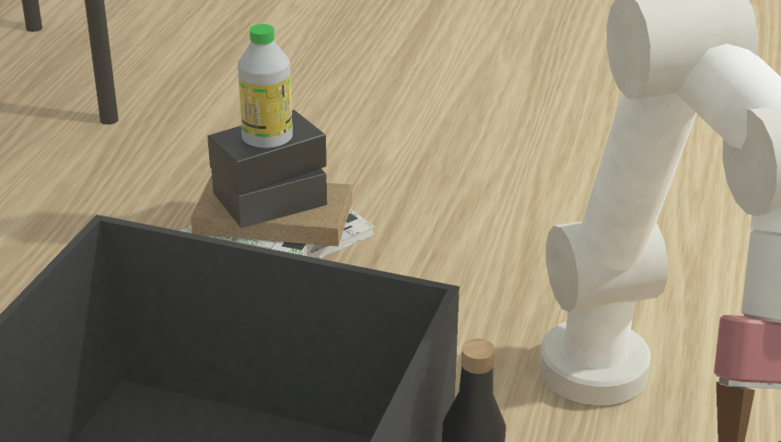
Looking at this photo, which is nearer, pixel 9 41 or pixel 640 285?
pixel 640 285

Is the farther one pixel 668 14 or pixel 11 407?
pixel 11 407

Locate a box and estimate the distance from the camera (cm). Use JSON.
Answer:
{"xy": [266, 162], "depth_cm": 165.8}

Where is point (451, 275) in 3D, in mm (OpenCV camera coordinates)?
(78, 70, 1700)

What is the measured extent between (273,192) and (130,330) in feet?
0.968

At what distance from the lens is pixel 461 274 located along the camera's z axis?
5.585ft

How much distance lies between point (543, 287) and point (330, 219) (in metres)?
0.285

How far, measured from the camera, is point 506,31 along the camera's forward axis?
7.598ft

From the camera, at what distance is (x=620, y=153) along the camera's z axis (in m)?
1.290

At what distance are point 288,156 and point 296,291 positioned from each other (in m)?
0.346

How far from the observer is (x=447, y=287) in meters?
1.303

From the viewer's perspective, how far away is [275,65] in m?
1.610

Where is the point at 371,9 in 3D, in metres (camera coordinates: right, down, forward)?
(-0.034, -0.380, 2.391)

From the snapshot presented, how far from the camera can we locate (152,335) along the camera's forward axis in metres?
1.466

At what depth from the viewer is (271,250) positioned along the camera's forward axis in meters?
1.355

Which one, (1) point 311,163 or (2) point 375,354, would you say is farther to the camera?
(1) point 311,163

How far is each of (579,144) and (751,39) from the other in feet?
2.675

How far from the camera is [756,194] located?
1.158 m
